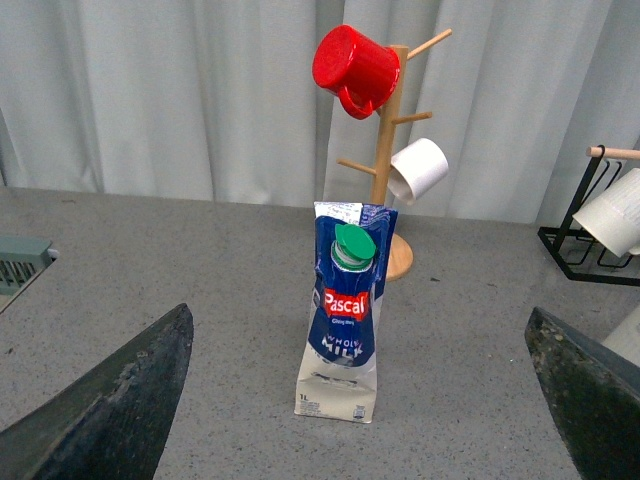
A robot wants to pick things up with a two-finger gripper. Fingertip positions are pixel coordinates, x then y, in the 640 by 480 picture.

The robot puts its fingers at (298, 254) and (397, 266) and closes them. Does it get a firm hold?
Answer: Yes

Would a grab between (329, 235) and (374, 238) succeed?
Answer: No

